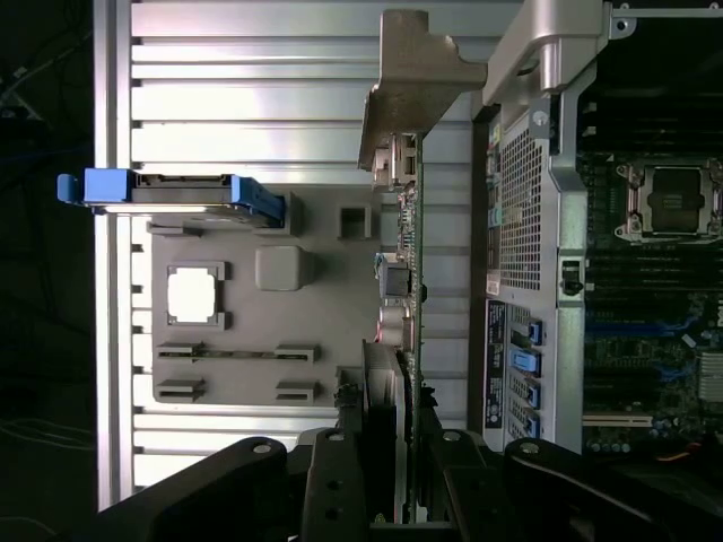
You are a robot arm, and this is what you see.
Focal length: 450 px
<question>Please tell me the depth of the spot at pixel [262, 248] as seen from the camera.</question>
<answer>28.0 cm.</answer>
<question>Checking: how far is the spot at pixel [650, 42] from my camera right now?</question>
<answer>28.5 cm.</answer>
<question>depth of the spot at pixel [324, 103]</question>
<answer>42.1 cm.</answer>
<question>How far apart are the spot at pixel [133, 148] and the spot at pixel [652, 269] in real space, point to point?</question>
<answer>50.0 cm.</answer>
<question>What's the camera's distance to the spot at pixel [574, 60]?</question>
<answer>25.3 cm.</answer>
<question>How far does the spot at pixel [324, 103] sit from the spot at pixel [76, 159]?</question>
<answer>117.9 cm.</answer>
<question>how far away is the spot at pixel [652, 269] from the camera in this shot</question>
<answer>39.8 cm.</answer>
